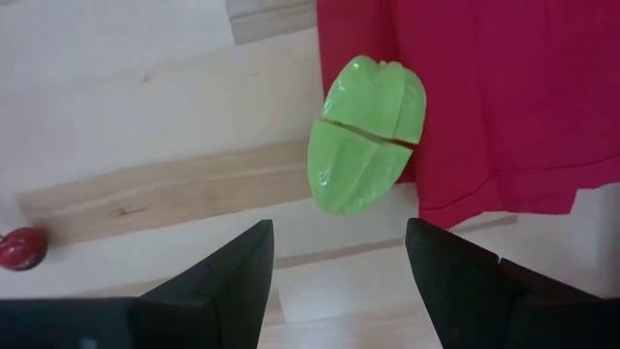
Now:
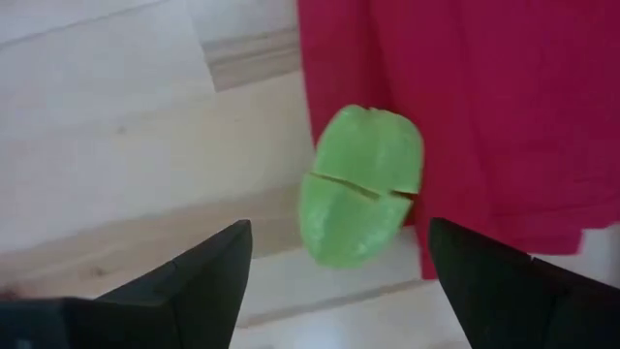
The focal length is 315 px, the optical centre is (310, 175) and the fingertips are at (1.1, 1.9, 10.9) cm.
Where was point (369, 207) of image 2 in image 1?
[374, 154]
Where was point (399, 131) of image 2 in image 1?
[405, 83]
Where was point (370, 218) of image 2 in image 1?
[374, 165]
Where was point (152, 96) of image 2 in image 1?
[176, 47]
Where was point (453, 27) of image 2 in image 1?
out of view
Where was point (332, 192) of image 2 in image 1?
[340, 138]
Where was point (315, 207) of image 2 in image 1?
[323, 153]
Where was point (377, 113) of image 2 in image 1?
[385, 65]
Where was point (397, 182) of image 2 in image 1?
[401, 132]
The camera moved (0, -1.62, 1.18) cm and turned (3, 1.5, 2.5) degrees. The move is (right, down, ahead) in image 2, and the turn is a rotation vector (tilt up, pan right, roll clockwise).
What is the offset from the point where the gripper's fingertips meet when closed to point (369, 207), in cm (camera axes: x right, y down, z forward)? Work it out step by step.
In image 1: (374, 154)
Lens distortion: small
Corrected for the turn = (374, 154) rotated by (-3, -1.5, -2.5) degrees = (365, 168)
Parallax in y = 168 - 207 = -39 px
Pixels from centre = 168 - 175 = -7 px
Depth = (focal length × move down - pixels from centre × move ahead) / parallax = (315 × (-1.62) - (-7) × 1.18) / (-39) = (-510.3 - (-8.26)) / (-39) = -502.04 / (-39) = 12.9 cm
Right of the camera = (x - centre x) × depth / focal length = (369 - 310) × 12.9 / 315 = 2.4 cm
Down from the camera = (y - centre y) × depth / focal length = (207 - 175) × 12.9 / 315 = 1.3 cm
From the fingertips = (right, down, depth) - fingertips = (2.4, 1.3, 12.9) - (1.1, 1.9, 10.9) = (1.3, -0.6, 2.0) cm
Between the fingers? no
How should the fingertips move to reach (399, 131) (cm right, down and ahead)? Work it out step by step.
In image 1: (405, 83)
Lens distortion: small
Corrected for the turn = (405, 83) rotated by (-3, -1.5, -2.5) degrees = (391, 97)
Parallax in y = 97 - 131 = -34 px
Pixels from centre = 97 - 175 = -78 px
Depth = (focal length × move down - pixels from centre × move ahead) / parallax = (315 × (-1.62) - (-78) × 1.18) / (-34) = (-510.3 - (-92.04)) / (-34) = -418.26 / (-34) = 12.3 cm
Right of the camera = (x - centre x) × depth / focal length = (399 - 310) × 12.3 / 315 = 3.5 cm
Down from the camera = (y - centre y) × depth / focal length = (131 - 175) × 12.3 / 315 = -1.7 cm
From the fingertips = (right, down, depth) - fingertips = (3.5, -1.7, 12.3) - (1.1, 1.9, 10.9) = (2.4, -3.6, 1.4) cm
Between the fingers? no
